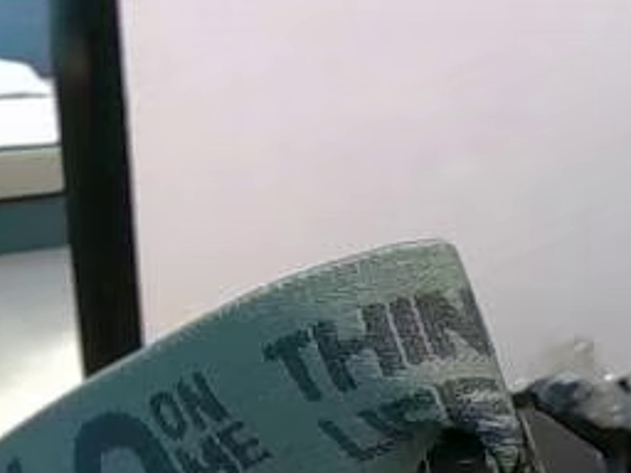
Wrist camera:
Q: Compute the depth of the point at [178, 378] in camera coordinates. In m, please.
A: 0.106 metres
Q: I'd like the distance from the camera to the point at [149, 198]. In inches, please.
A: 39.7 inches
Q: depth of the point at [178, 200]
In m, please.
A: 1.021 metres
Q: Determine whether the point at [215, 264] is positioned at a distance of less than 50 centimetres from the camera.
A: no
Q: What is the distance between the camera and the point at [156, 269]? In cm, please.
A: 102.3 centimetres
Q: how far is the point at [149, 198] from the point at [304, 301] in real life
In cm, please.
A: 92.4 centimetres
